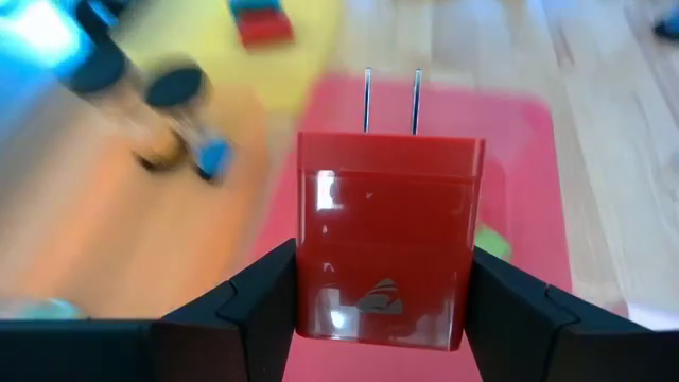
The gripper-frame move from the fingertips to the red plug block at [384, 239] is 0.0 centimetres to the right, 1.6 centimetres up and 2.1 centimetres back.
